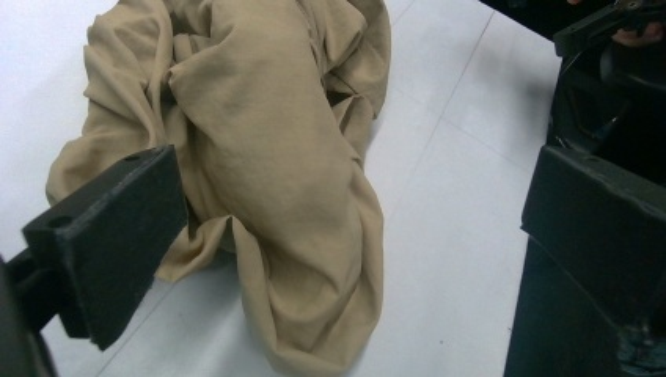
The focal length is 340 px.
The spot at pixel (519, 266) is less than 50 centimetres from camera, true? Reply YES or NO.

YES

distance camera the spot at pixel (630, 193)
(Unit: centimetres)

6.4 centimetres

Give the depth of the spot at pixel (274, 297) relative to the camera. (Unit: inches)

6.4 inches

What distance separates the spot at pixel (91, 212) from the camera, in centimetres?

5.8 centimetres

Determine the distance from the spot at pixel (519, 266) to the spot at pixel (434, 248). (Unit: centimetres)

7.4 centimetres

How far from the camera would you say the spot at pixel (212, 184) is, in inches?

6.9 inches

